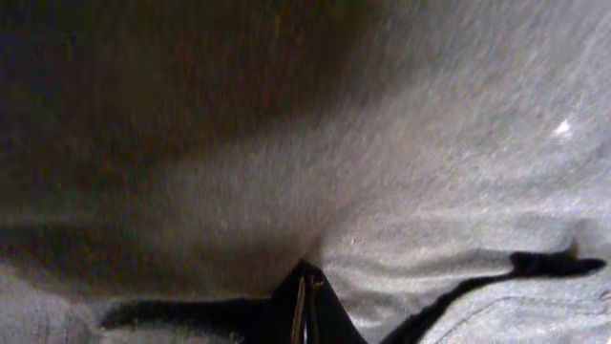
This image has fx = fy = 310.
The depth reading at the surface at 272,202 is 7.4 centimetres.
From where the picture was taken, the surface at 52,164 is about 6.1 centimetres away.
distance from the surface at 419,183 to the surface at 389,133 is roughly 1.9 centimetres
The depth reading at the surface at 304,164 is 6.9 centimetres.
